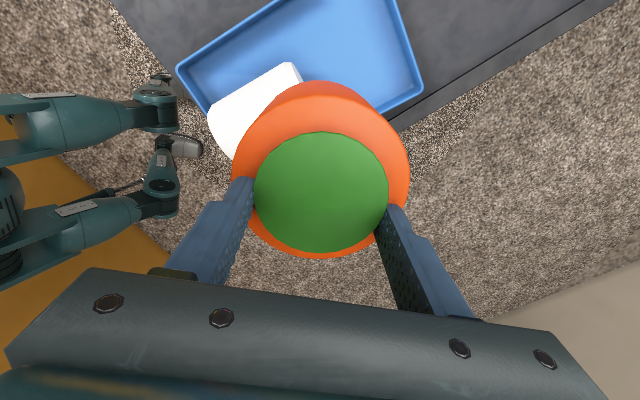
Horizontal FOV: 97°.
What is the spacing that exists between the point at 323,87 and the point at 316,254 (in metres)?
0.10

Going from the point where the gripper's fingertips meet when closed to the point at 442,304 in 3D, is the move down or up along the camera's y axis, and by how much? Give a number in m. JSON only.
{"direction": "down", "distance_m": 0.030}

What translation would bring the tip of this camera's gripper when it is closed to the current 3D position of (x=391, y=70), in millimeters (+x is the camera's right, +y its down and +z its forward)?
(122, -223, 331)

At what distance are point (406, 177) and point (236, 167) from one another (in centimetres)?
8.8

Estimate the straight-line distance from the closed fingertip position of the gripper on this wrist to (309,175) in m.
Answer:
0.02

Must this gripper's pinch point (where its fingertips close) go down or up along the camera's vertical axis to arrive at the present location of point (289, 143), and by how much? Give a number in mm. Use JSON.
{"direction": "up", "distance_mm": 29}

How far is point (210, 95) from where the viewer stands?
496mm

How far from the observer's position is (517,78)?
1199mm

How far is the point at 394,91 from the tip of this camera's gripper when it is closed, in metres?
0.42

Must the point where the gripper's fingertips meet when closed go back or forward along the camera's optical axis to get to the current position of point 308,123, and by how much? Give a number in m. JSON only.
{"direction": "back", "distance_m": 0.020}

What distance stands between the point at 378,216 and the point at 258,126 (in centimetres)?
7.5

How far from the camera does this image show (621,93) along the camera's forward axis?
4.056 feet

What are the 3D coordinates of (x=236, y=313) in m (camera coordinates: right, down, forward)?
(-0.017, 0.023, 0.057)

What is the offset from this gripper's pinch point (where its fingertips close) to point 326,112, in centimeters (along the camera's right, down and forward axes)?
(0.4, -4.4, -2.0)

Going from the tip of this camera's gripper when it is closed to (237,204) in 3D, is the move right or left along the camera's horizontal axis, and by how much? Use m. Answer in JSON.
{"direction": "left", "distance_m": 0.033}

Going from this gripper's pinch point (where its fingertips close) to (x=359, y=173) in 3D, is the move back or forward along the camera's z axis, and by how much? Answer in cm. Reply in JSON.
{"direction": "back", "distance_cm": 1.8}

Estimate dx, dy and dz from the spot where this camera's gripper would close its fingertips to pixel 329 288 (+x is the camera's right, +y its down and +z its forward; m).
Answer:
(0.059, 0.534, 1.580)

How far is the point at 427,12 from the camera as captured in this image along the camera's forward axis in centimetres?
45.3

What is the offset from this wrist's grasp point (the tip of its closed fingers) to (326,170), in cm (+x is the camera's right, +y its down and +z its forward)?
(0.4, -1.7, -2.0)

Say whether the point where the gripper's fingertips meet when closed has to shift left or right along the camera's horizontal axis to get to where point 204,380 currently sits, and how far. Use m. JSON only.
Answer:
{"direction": "left", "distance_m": 0.018}
